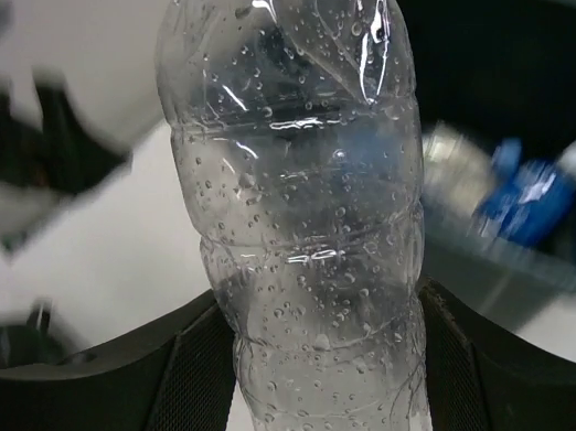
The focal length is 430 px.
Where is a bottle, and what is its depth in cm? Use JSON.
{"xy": [521, 214], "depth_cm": 39.9}
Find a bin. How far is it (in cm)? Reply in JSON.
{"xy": [547, 68], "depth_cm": 39.0}
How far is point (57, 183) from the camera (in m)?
0.357
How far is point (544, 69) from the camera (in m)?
0.393
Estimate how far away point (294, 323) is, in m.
0.112
